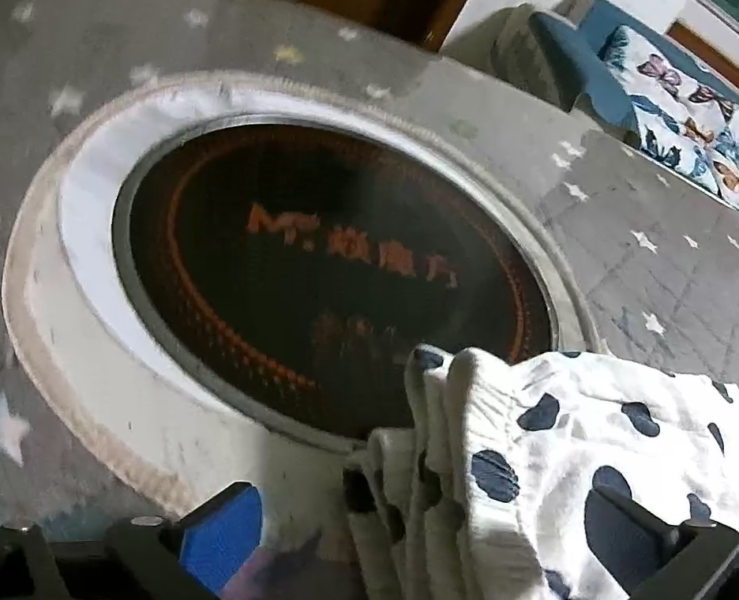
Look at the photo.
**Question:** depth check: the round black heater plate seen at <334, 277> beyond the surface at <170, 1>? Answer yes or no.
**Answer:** no

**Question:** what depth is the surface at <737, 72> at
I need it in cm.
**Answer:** 235.7 cm

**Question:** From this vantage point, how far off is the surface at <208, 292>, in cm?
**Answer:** 23.8 cm

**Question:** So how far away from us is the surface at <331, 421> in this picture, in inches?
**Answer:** 8.6 in

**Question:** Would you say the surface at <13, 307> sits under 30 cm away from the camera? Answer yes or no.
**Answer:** yes

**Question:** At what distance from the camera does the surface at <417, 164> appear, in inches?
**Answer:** 15.0 in

